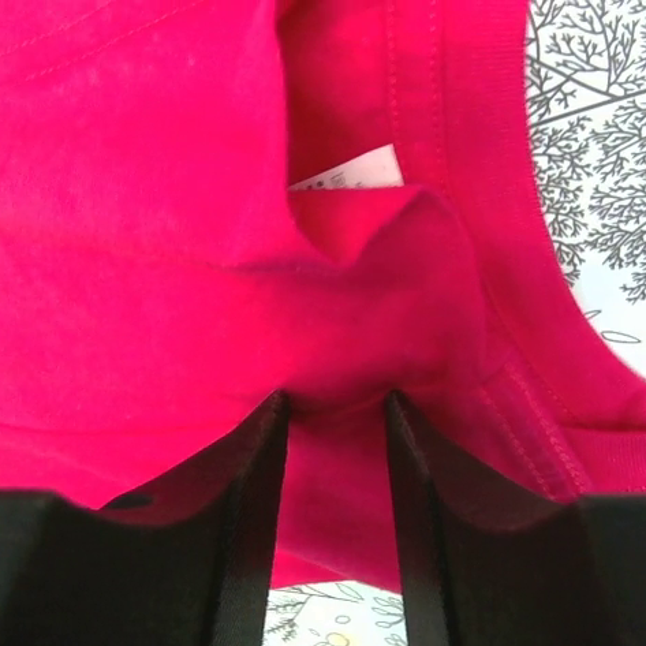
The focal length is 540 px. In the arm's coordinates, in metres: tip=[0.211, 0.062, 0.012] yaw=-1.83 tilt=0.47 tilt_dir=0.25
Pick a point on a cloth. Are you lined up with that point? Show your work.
Cloth: at (119, 273)
Going straight down, the gripper lands at: (335, 402)
Error right in the image ~ -0.060 m
Error up in the image ~ 0.034 m
Image right, in the arm's axes = (cos(yaw), sin(yaw)) = (cos(-1.83), sin(-1.83)) = (-0.256, -0.967)
Image up, in the arm's axes = (-sin(yaw), cos(yaw)) = (0.967, -0.256)
Move = error right * image right + error up * image up = -0.060 * (-0.256, -0.967) + 0.034 * (0.967, -0.256) = (0.048, 0.049) m
Target = tip + move = (0.211, 0.062) + (0.048, 0.049) = (0.259, 0.111) m
Length of the move = sqrt(0.048**2 + 0.049**2) = 0.069 m
Lined up (within 0.02 m)? 0.069 >= 0.02, so no
